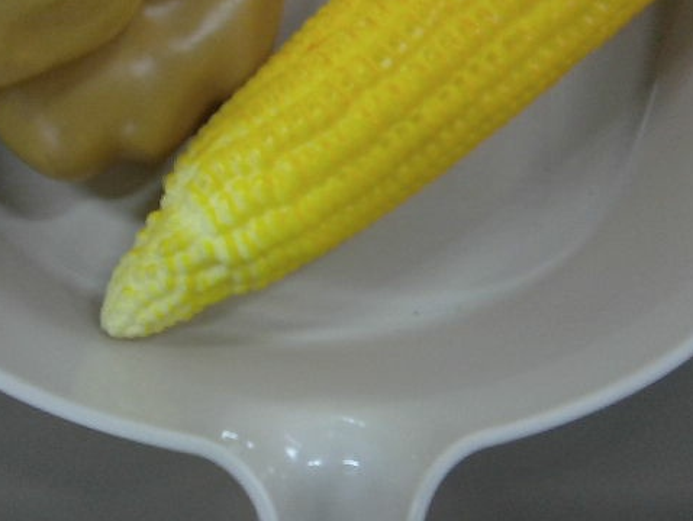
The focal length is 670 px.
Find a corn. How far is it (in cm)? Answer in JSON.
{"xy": [447, 35], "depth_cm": 13.9}
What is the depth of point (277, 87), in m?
0.148
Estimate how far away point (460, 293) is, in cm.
18.8
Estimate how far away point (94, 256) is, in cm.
18.1
